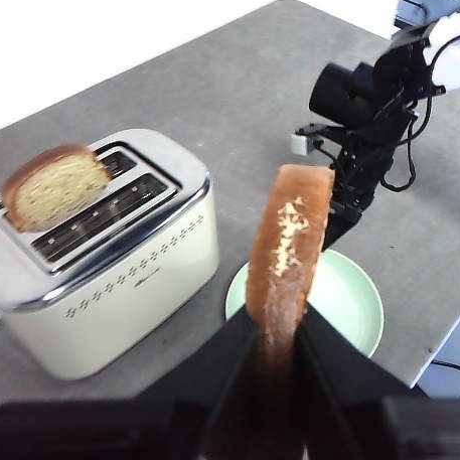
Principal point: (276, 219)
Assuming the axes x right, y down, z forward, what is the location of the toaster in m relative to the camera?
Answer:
(-0.177, 0.063, 0.419)
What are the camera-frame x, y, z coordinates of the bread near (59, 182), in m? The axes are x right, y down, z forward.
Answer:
(-0.218, -0.037, 0.463)
